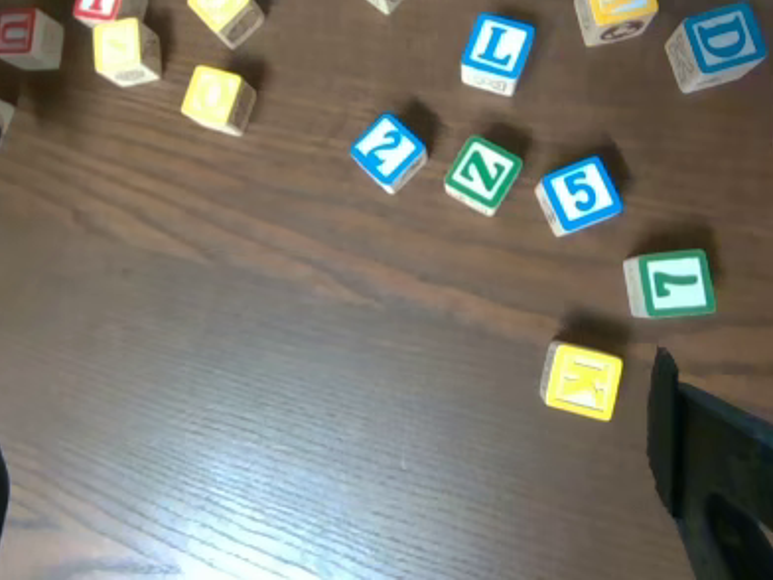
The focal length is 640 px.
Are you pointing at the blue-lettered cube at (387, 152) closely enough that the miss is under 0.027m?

no

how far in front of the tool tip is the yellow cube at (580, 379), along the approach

17.4cm

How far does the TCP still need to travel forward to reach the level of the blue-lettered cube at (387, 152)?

25.1cm

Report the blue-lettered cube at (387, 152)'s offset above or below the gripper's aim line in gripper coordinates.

down: 3.6cm

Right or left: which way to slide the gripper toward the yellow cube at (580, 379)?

right

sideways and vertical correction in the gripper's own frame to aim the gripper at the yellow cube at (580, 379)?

right: 13.0cm and down: 12.4cm

